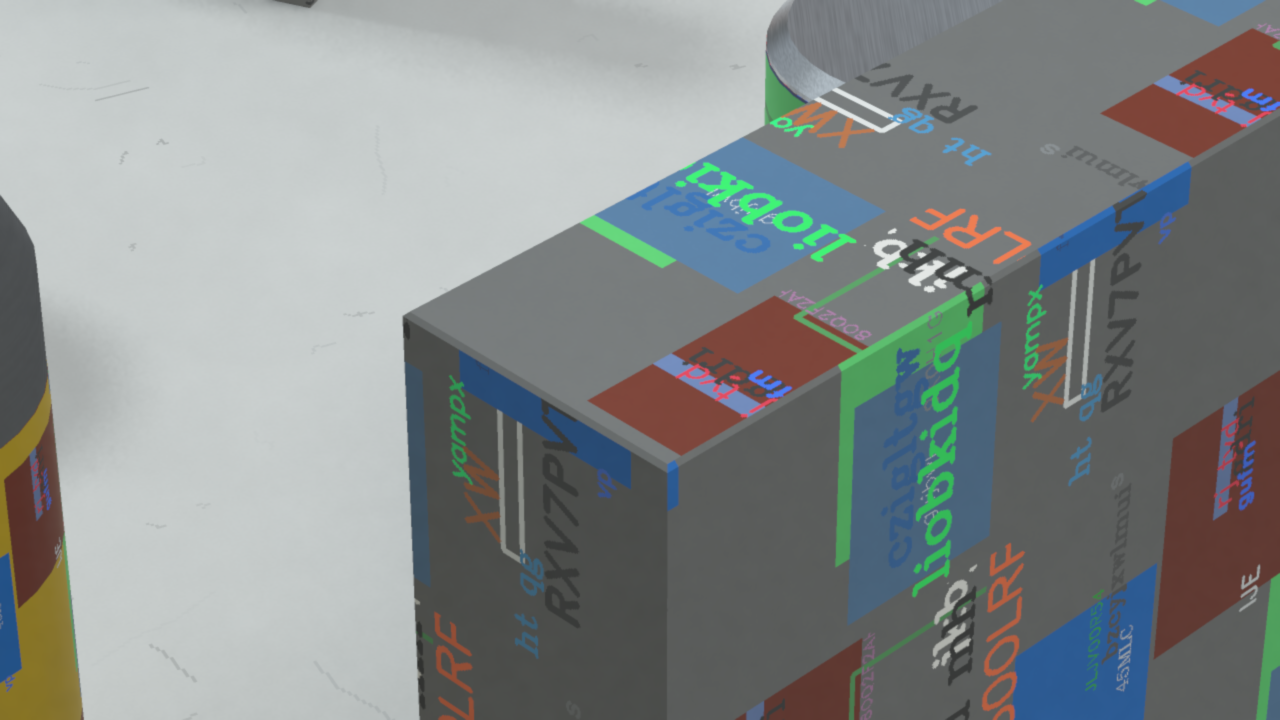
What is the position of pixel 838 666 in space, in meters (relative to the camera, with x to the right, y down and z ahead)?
(0.032, 0.049, 0.649)

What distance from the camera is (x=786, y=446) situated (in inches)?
24.15

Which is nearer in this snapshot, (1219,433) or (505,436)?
(505,436)

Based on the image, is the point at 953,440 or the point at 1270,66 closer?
the point at 953,440

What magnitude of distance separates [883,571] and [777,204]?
61mm

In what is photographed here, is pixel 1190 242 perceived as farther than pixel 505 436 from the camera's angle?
Yes

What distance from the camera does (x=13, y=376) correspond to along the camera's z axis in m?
0.660

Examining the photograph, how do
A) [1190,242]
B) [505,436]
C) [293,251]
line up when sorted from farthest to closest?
[293,251] > [1190,242] > [505,436]

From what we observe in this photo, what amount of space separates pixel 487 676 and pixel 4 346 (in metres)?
0.094

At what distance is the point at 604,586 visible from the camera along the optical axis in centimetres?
61.8

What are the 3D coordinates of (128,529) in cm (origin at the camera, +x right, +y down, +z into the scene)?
(-10.7, 3.6, 85.8)

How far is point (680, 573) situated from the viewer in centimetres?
60.7

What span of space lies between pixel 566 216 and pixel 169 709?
7.75 inches

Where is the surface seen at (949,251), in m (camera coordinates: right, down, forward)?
(0.049, -0.017, 0.642)

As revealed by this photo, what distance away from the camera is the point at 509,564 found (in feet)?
2.083

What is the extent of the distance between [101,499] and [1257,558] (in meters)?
0.261

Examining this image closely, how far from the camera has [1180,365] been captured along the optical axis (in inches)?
27.06

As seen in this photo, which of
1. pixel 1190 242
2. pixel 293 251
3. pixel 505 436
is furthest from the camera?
pixel 293 251

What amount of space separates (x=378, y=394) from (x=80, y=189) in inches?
4.47

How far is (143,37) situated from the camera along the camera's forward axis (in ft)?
3.374

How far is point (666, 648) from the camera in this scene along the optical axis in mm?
613

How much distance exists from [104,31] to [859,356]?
1.486 ft

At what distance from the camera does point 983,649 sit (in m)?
0.679
